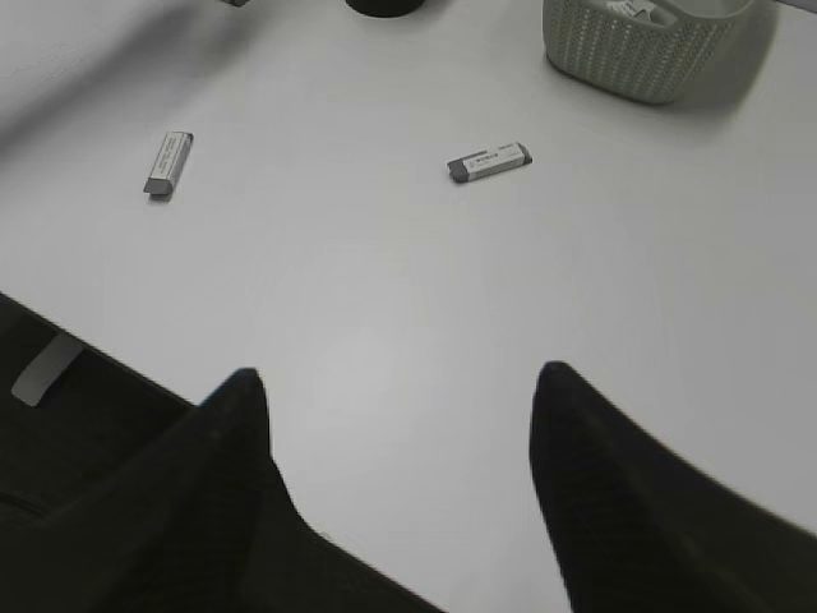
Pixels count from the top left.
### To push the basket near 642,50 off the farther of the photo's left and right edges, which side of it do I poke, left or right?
Right

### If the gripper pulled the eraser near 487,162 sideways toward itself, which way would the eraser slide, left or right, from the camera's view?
Left

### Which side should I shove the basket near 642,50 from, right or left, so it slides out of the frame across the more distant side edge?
Right

